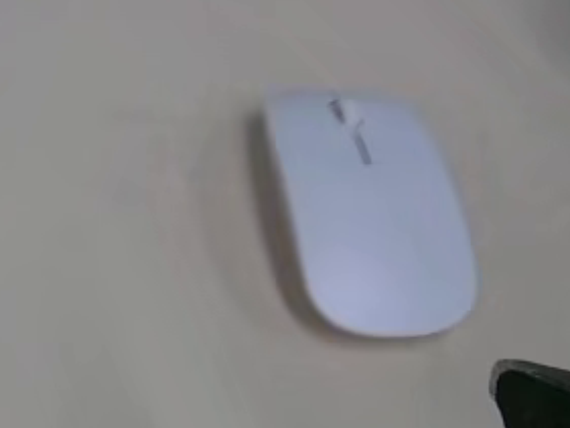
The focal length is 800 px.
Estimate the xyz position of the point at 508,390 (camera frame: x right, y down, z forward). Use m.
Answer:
(0.028, 0.022, 0.105)

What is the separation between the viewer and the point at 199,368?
0.225 metres

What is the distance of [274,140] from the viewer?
283mm

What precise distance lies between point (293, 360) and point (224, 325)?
0.023 metres

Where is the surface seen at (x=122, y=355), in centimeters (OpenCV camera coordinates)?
(-4.6, 4.0, 22.3)

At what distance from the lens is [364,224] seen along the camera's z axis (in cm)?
26.5

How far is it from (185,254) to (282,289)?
0.033 meters

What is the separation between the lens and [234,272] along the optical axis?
10.01 inches

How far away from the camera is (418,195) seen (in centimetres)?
27.8

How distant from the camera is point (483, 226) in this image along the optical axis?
0.954 ft

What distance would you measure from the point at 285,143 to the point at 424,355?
0.088 meters

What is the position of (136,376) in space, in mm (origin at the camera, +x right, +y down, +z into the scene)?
(-41, 46, 219)

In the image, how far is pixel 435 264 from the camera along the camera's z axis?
262 mm

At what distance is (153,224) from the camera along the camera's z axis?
263 millimetres

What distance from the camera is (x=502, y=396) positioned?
0.349 feet

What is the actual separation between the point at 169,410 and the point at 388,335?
0.070 meters

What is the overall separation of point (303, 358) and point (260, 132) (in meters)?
0.102
